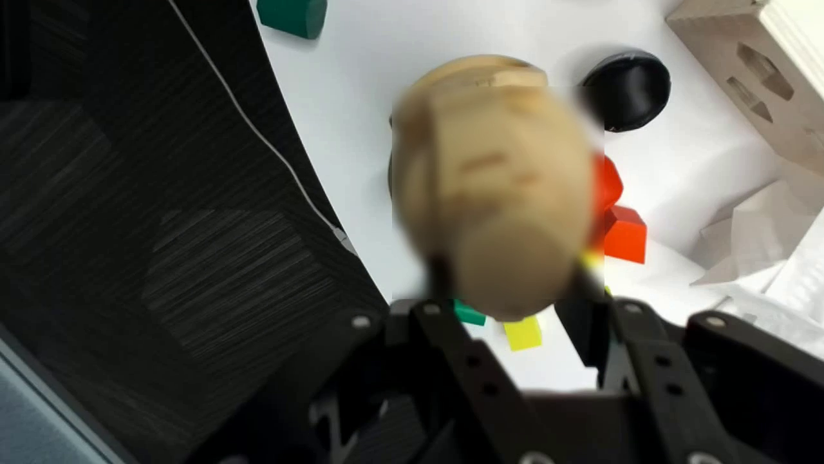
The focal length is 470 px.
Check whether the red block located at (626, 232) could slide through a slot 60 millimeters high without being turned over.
yes

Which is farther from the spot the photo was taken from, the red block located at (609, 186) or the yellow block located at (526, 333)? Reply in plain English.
It would be the yellow block.

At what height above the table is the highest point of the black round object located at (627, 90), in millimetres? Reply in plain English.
It reaches 40 millimeters.

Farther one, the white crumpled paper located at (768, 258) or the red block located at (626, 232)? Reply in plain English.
The red block.

